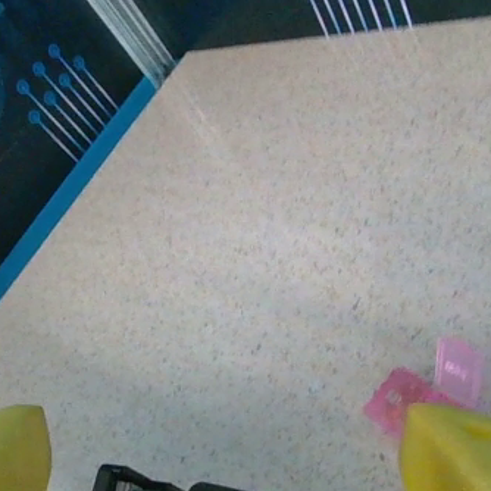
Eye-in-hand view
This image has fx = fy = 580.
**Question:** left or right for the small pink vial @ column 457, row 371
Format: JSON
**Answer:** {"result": "right"}

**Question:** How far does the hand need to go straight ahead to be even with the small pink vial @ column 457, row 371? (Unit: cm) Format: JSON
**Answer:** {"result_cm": 19.5}

